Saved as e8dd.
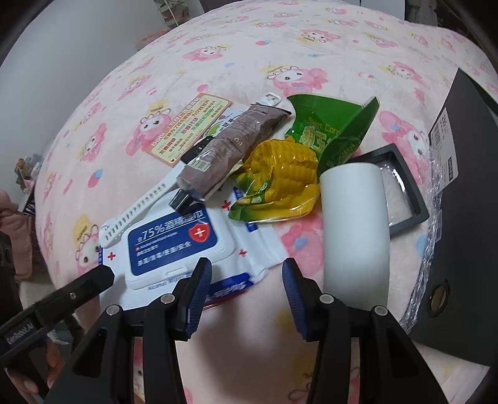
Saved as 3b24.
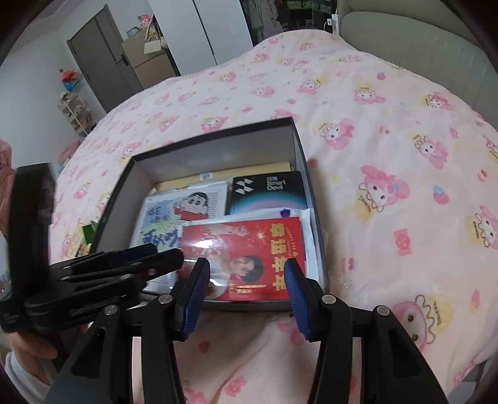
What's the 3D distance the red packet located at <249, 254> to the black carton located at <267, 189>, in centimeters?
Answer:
About 10.7cm
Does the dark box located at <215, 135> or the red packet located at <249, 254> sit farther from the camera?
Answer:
The dark box
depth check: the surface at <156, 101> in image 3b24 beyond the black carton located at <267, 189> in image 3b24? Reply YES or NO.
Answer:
YES
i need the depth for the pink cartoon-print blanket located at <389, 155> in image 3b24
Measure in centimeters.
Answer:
About 23.6cm
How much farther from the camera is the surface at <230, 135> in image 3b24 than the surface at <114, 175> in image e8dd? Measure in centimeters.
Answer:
7.7cm
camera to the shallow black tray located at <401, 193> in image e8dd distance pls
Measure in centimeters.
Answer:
About 12.1cm
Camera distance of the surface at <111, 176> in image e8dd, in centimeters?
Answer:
About 19.8cm
